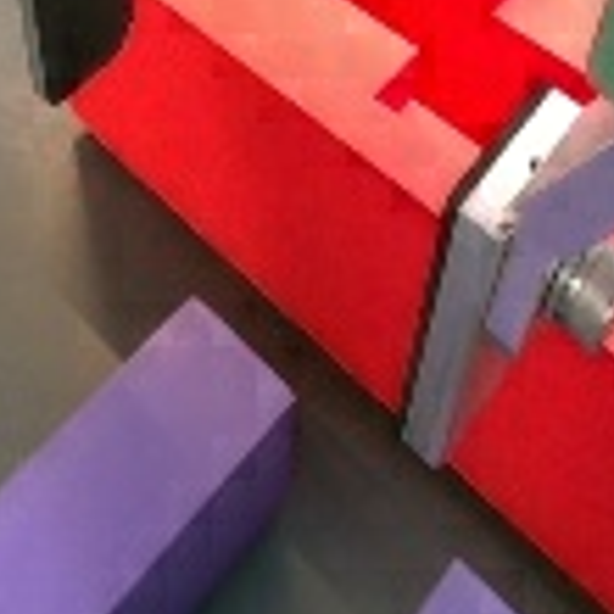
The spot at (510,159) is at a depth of 11.8 cm.
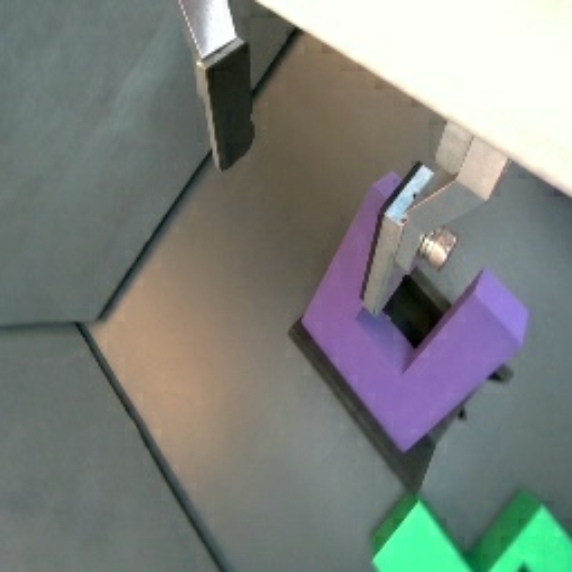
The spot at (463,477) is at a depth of 25.5 cm.
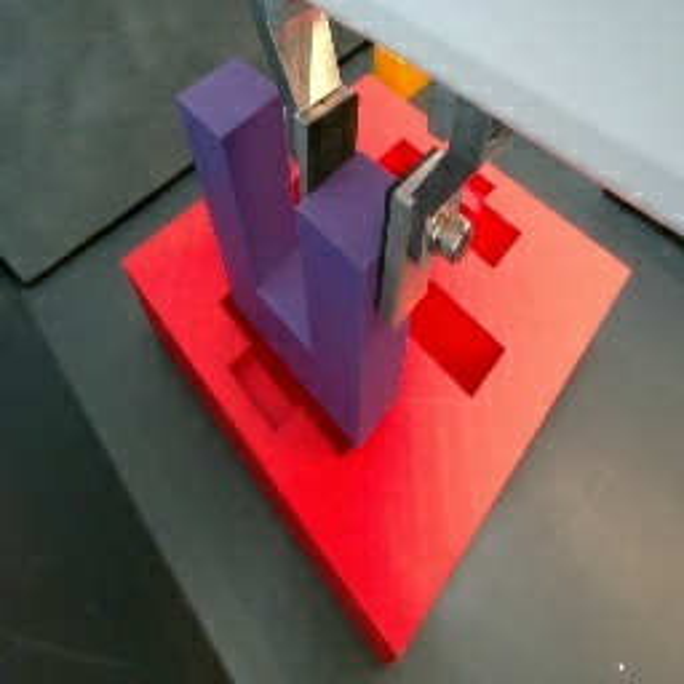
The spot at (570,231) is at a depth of 27.6 cm.
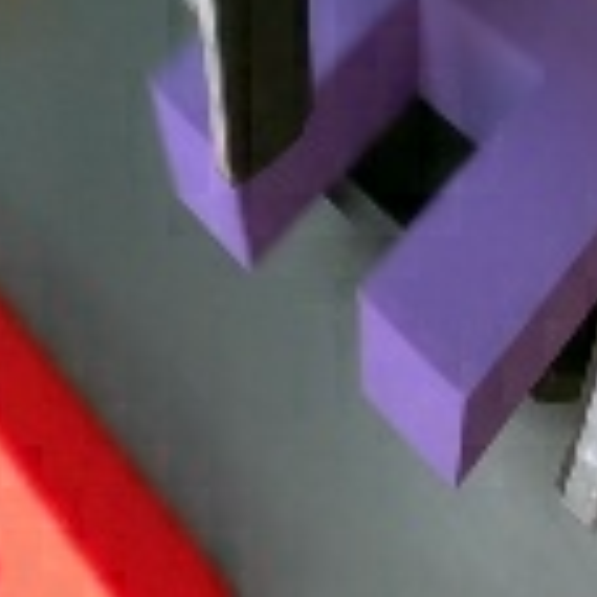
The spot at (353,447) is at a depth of 27.9 cm.
